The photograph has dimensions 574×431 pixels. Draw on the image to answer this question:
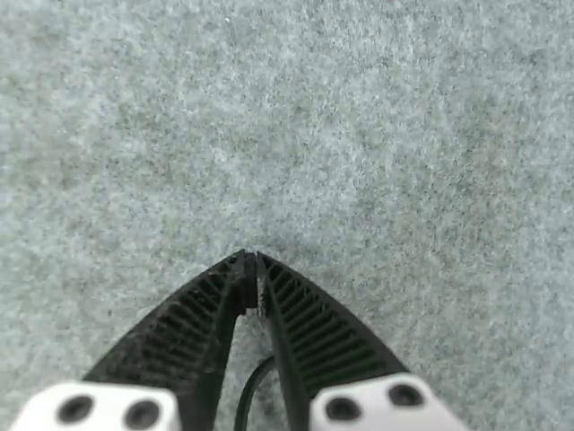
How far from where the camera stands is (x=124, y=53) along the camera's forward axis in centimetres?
13.5

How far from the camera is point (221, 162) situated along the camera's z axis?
13.6cm

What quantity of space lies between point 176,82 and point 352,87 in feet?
0.198

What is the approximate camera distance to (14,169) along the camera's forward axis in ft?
0.421

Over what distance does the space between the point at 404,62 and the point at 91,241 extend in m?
0.123

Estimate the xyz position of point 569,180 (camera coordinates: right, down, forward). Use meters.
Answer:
(0.104, -0.011, 0.147)

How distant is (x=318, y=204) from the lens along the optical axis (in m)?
0.138

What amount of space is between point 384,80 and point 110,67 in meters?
0.093

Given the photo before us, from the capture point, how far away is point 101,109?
133mm

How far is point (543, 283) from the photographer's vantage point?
148mm

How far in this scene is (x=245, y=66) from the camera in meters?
0.139

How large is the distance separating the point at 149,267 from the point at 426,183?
9.9 centimetres

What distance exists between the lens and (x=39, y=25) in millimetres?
133

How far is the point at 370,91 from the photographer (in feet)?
0.469

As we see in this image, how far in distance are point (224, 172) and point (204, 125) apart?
1.7 centimetres

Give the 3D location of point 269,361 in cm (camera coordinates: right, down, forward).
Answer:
(-0.4, 4.8, 13.1)

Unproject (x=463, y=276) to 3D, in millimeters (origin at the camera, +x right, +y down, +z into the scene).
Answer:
(64, 23, 145)

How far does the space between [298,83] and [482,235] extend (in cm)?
8.5
